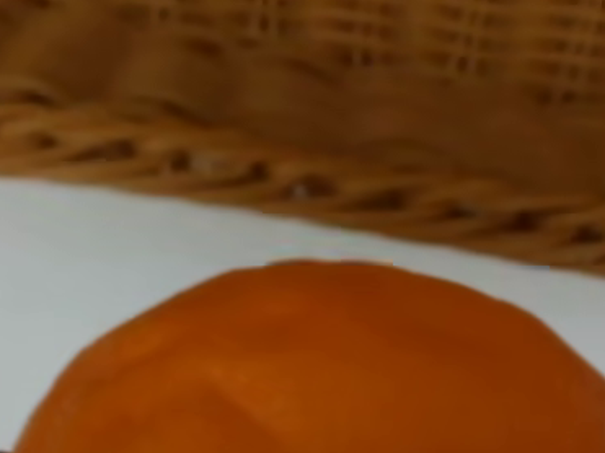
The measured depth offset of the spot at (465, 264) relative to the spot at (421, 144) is 6.5 cm.
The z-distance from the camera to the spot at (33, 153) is 18.5 cm.
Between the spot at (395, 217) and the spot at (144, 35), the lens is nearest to the spot at (395, 217).
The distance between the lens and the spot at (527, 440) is 8.4 cm.
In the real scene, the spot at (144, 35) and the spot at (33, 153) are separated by 5.1 cm, point to point.
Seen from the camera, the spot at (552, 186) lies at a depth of 19.7 cm.
